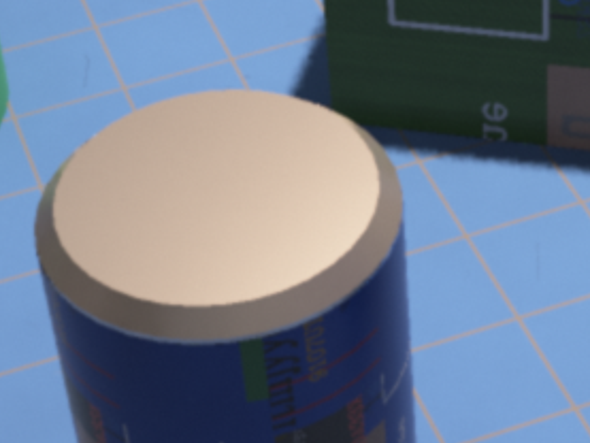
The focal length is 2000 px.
The can @ column 241, row 378 sits 13.3 inches from the camera.
Given the point at column 33, row 337 and the point at column 392, row 395, the farther one from the lens is the point at column 33, row 337.
The estimated depth of the point at column 416, row 105 from the camera is 21.5 inches.
The point at column 382, row 173 has a depth from the camera of 14.0 inches.
The distance between the lens and the point at column 433, row 418 is 18.7 inches.
From the viewpoint of this photo, the point at column 220, row 201 is 13.9 inches away.
By my estimate, the point at column 158, row 422 is 13.7 inches from the camera.
A straight line from the can @ column 241, row 378 to the point at column 392, row 395 would be 1.5 inches long.
